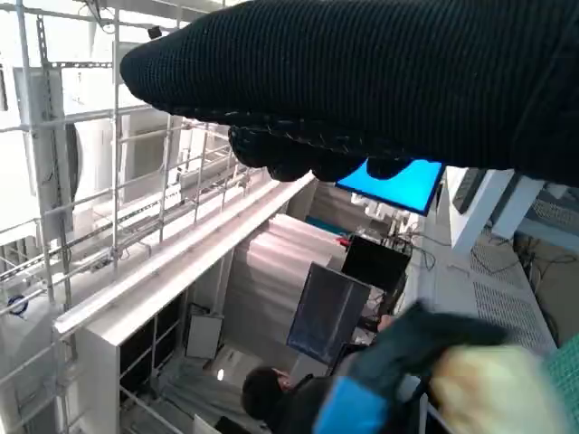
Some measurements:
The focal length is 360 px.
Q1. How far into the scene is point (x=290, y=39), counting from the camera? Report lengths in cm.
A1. roughly 6 cm

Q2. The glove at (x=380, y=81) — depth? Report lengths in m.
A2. roughly 0.06 m

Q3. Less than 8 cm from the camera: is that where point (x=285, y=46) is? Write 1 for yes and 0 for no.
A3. 1

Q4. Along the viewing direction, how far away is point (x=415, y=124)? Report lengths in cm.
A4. roughly 6 cm

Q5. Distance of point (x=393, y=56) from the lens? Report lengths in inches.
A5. roughly 2 in

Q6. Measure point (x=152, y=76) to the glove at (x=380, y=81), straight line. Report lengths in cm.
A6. roughly 5 cm

